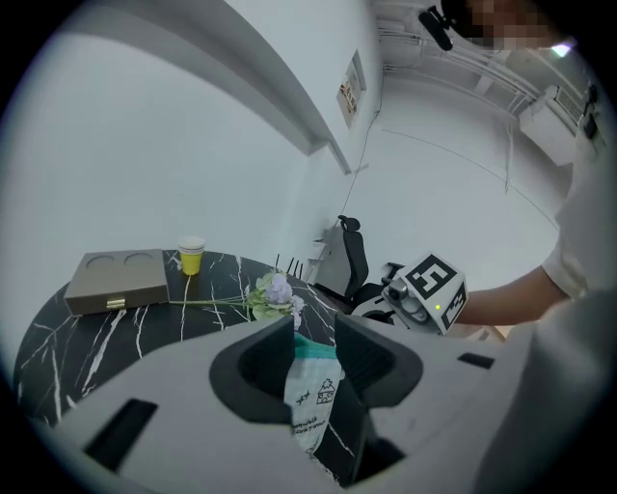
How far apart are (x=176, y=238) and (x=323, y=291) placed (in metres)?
1.640

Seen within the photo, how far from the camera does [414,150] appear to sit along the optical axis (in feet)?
4.022

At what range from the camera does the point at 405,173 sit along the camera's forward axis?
1304 mm

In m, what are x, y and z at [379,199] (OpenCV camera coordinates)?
(0.729, -0.502, 1.454)

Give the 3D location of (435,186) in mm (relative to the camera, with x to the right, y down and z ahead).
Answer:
(1291, -618, 1193)

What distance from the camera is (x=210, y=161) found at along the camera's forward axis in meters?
0.431

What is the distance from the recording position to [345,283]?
1674 millimetres

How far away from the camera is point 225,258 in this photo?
51.3cm

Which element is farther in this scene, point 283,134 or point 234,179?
point 283,134

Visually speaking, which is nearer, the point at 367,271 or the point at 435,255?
the point at 435,255

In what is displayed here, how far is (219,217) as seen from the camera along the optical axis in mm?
569

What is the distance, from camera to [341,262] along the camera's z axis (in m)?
1.673

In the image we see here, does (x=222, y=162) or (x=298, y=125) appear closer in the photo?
(x=222, y=162)

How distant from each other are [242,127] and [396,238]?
1.585m

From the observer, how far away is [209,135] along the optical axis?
377 mm

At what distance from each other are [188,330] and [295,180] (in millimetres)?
968

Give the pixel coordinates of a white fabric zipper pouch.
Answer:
(313,404)

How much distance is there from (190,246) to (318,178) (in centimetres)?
91.8
